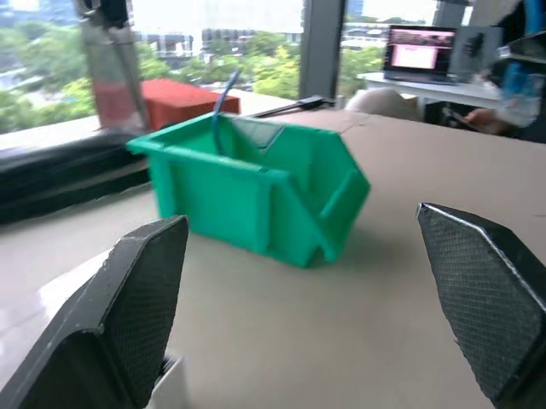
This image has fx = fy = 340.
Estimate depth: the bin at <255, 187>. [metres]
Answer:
about 0.241 m
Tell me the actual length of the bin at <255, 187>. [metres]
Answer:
about 0.207 m
